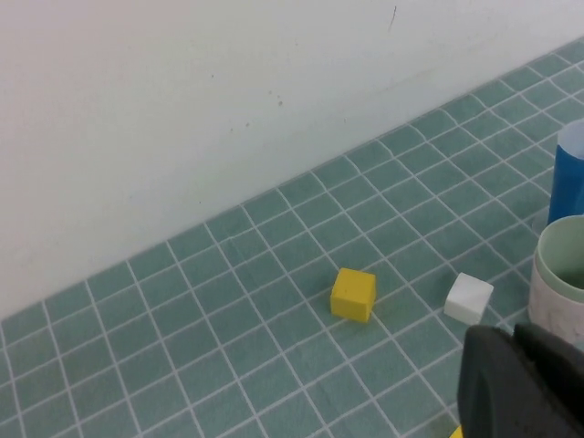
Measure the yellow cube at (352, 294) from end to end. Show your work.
True size ≈ 4.7 cm
Edge pixels: (347, 317), (359, 271)
Size in the image = √((359 - 347)² + (317 - 271)²) = 48 px
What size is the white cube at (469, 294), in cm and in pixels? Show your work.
True size ≈ 4.3 cm
Edge pixels: (458, 320), (476, 278)
Size in the image = √((476 - 458)² + (320 - 278)²) = 46 px
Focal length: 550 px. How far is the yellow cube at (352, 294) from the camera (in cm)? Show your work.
Depth = focal length · true size / size in the image = 550 · 4.7 / 48 = 53.9 cm
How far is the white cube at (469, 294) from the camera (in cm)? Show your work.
Depth = focal length · true size / size in the image = 550 · 4.3 / 46 = 51.4 cm
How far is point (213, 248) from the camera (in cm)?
63.2
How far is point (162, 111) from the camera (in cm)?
53.9
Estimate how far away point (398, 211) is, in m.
0.631
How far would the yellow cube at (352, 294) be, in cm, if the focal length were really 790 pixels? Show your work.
Depth = focal length · true size / size in the image = 790 · 4.7 / 48 = 77.4 cm
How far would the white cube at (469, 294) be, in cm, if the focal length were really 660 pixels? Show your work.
Depth = focal length · true size / size in the image = 660 · 4.3 / 46 = 61.7 cm
